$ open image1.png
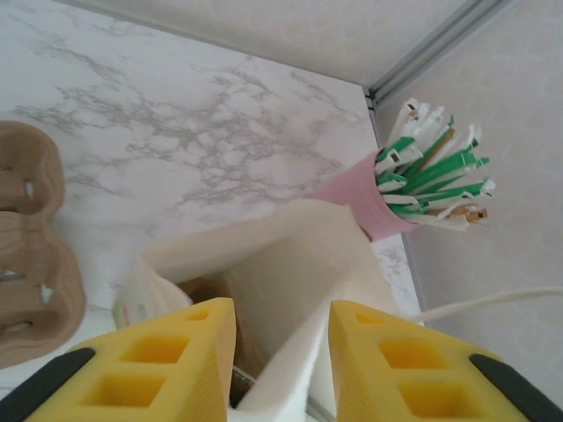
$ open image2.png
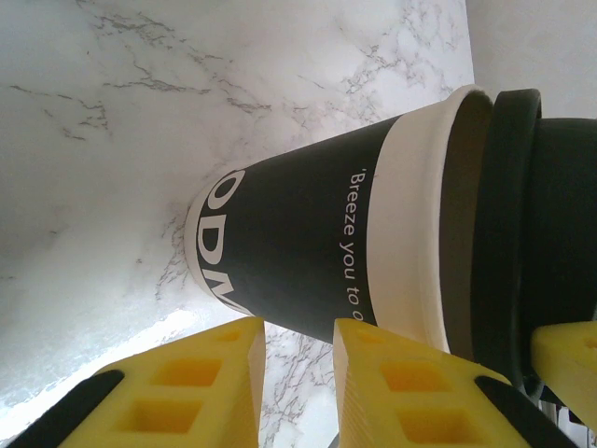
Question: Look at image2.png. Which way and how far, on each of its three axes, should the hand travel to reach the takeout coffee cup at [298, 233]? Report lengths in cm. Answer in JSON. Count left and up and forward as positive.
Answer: {"left_cm": 0.1, "up_cm": 1.9, "forward_cm": 2.0}

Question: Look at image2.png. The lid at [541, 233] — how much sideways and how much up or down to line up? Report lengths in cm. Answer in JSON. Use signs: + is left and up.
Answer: {"left_cm": -5.0, "up_cm": 3.4}

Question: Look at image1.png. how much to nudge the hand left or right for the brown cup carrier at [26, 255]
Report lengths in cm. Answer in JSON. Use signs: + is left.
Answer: {"left_cm": 22.9}

